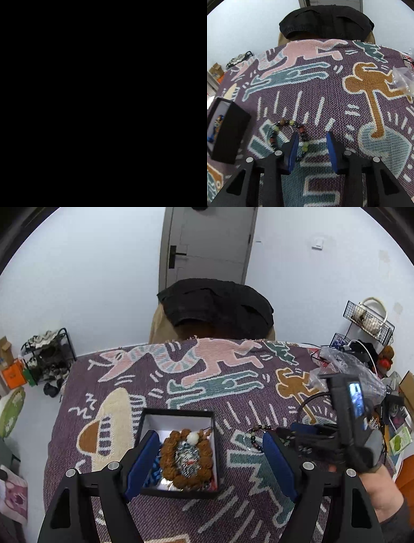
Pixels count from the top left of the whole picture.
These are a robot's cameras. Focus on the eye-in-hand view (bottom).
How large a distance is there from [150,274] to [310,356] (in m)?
1.433

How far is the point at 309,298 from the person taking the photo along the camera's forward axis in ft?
2.835

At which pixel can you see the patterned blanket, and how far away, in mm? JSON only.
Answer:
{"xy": [208, 376], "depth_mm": 378}

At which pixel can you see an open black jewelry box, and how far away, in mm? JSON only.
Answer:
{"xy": [179, 451], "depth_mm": 224}

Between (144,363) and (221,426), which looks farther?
(144,363)

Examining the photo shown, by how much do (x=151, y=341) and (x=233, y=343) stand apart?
0.322 metres

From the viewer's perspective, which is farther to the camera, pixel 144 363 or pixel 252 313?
pixel 252 313

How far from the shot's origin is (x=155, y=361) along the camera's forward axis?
0.400 meters

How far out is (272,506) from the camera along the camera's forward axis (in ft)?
0.552

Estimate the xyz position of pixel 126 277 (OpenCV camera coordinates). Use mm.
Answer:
(-732, -900, 1171)

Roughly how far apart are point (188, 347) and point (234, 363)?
0.417 ft

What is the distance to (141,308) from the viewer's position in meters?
1.425

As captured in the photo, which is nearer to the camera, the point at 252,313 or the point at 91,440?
the point at 91,440

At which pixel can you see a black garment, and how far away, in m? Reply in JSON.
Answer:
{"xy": [216, 309], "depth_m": 0.610}

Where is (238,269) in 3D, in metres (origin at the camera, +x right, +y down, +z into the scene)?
(0.314, -1.115, 1.450)

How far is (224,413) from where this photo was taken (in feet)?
0.986

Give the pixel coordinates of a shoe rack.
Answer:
(48, 360)

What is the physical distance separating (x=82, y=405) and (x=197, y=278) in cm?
62.7

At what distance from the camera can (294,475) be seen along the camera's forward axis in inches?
2.54

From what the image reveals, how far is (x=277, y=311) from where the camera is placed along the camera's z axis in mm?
1200

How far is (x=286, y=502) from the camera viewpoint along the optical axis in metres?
0.171
